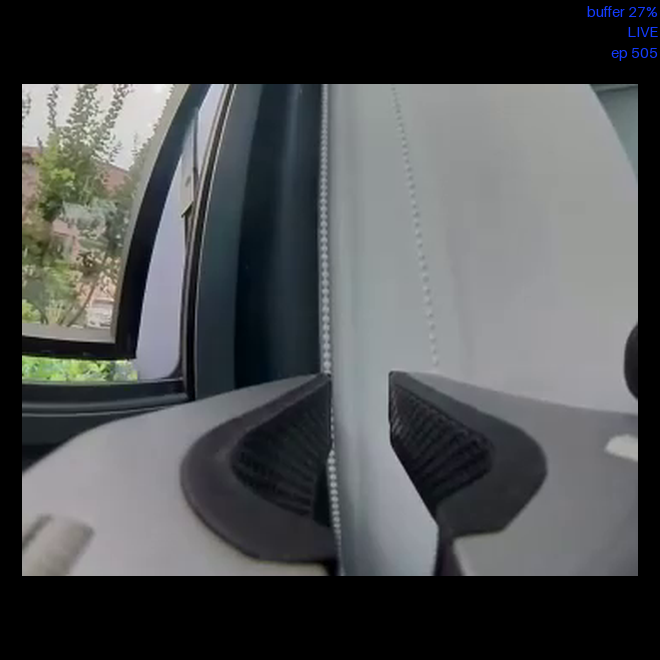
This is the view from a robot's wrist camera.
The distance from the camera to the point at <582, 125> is 7.6cm.
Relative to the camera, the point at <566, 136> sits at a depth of 8.5cm.
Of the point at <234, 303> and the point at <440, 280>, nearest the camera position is the point at <440, 280>.
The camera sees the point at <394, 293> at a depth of 17.0cm.
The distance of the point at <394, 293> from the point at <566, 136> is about 15.4cm.
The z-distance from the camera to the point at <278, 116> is 18.2cm.
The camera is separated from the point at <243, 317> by 20.0cm.
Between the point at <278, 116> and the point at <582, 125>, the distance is 24.5cm.
